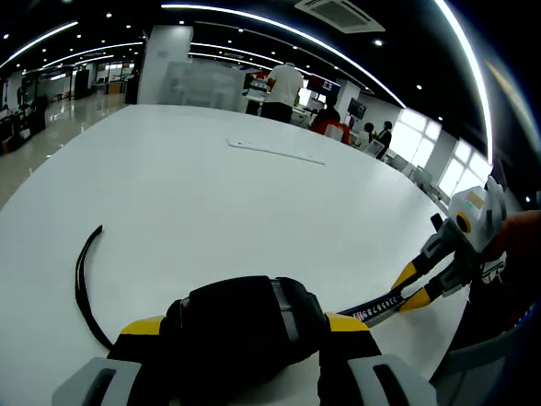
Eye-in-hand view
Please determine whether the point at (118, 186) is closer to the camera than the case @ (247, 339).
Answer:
No
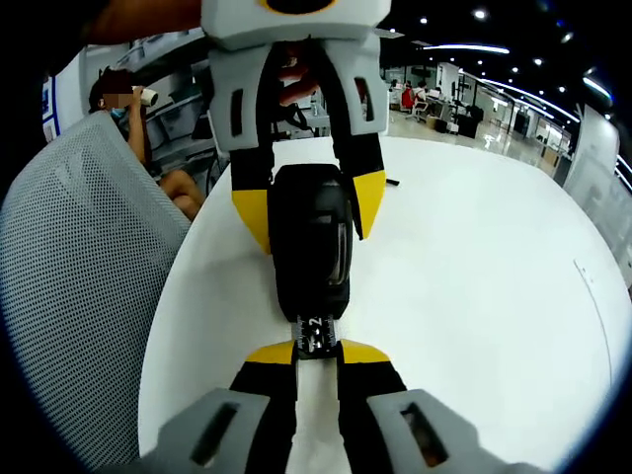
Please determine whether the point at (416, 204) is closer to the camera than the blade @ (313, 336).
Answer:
No
